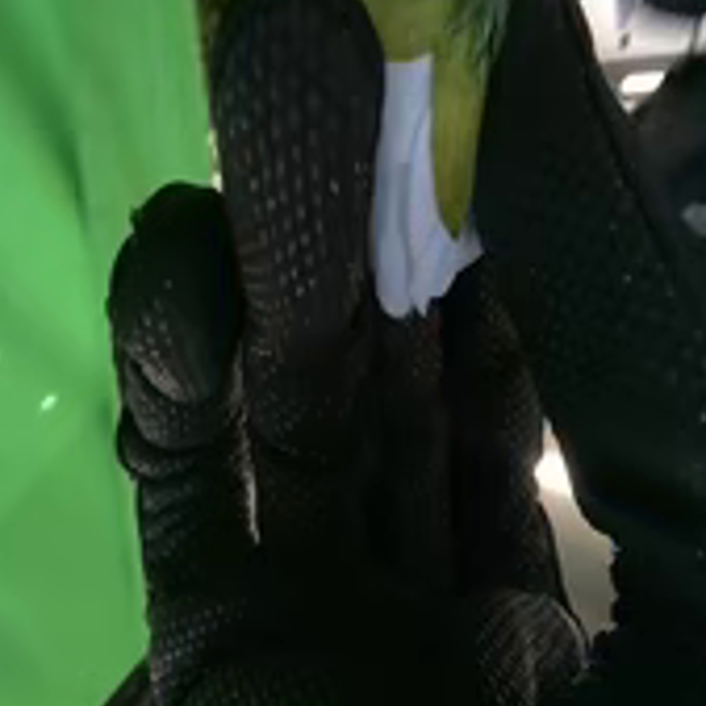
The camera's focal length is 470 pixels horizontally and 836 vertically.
When the spot at pixel x=190, y=110 and the spot at pixel x=35, y=294 are compared by camera distance, the farther is the spot at pixel x=190, y=110.
Along the camera's viewing axis, the spot at pixel x=73, y=340 is 4.0 feet out.
Measured point to point, the spot at pixel x=14, y=361 and the spot at pixel x=81, y=469 are 0.8 feet apart.
Seen from the camera, the spot at pixel x=14, y=361 lies at a depth of 3.6 feet.
